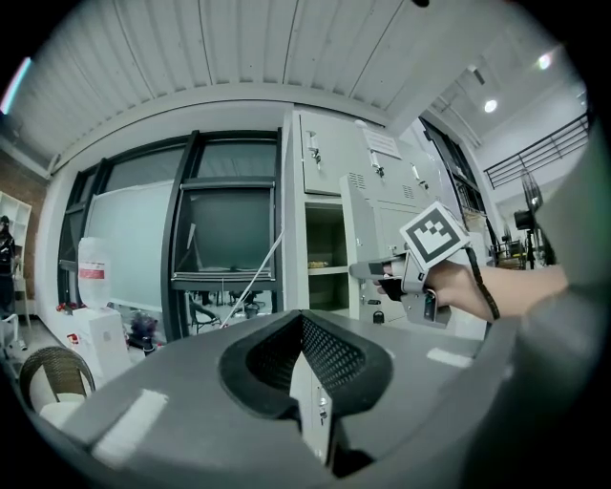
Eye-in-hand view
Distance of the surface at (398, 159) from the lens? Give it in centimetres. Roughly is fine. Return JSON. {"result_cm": 59}
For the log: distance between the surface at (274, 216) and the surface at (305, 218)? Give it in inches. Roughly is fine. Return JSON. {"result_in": 30}
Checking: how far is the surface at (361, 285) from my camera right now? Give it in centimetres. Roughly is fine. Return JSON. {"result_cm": 25}
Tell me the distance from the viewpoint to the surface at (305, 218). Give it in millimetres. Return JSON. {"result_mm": 432}
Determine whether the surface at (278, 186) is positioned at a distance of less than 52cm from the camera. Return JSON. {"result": false}
